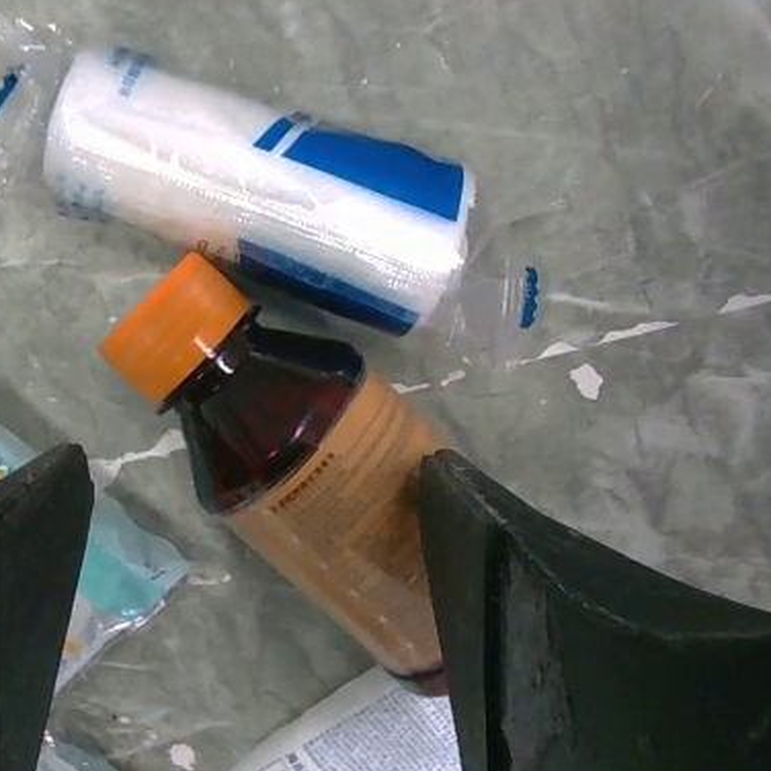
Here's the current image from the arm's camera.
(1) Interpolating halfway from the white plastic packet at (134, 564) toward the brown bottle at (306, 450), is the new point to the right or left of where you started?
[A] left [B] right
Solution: [B] right
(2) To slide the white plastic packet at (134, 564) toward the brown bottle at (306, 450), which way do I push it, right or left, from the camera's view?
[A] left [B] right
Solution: [B] right
